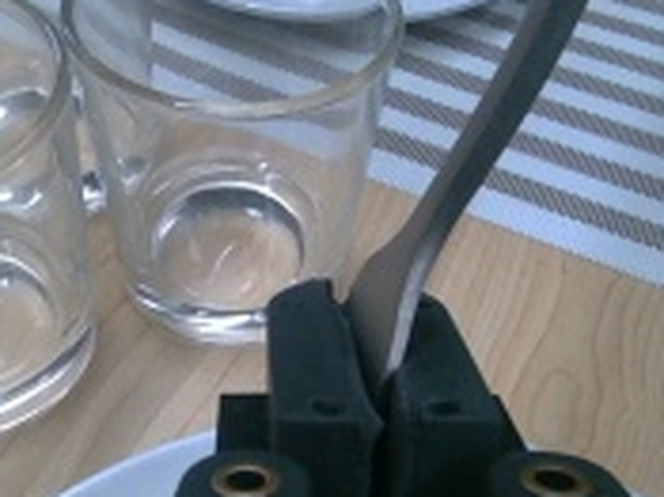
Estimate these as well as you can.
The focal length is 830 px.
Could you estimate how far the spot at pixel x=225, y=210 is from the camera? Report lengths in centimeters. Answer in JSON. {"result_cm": 18.2}
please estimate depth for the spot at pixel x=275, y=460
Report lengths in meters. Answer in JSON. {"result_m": 0.076}
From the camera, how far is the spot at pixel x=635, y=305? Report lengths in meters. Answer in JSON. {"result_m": 0.246}
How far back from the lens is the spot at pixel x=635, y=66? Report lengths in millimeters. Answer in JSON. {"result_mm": 328}
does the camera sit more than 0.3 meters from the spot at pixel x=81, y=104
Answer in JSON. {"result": false}
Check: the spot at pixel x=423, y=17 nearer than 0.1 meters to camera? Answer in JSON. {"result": false}
